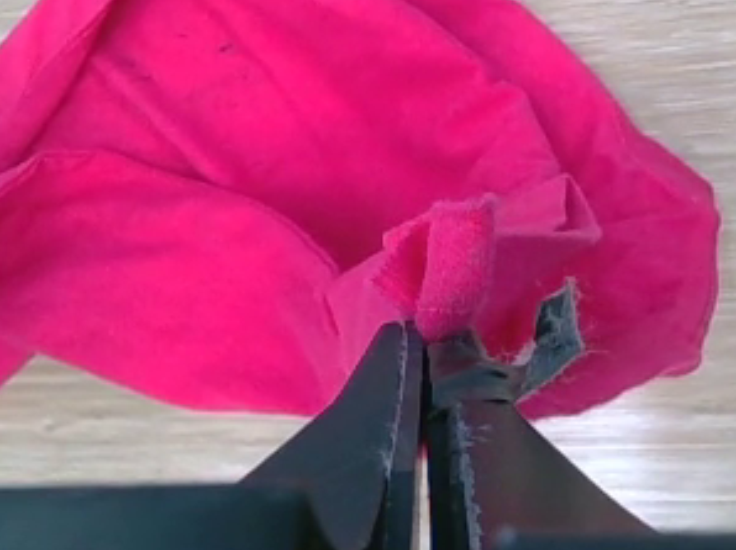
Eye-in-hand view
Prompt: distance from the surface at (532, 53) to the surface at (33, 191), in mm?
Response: 252mm

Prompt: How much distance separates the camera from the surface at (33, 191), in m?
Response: 0.484m

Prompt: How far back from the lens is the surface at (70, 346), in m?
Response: 0.460m

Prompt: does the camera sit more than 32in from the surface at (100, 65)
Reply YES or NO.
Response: NO

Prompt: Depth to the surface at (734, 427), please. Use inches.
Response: 14.9in

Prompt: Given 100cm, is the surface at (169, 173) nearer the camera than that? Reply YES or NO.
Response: YES

